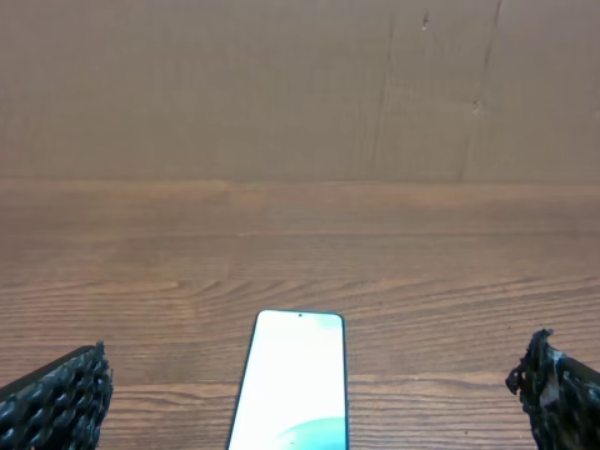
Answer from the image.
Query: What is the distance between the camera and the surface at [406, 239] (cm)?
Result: 48.0 centimeters
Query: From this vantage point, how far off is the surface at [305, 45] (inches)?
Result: 21.2 inches
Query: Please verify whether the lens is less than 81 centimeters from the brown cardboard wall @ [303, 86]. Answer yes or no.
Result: Yes
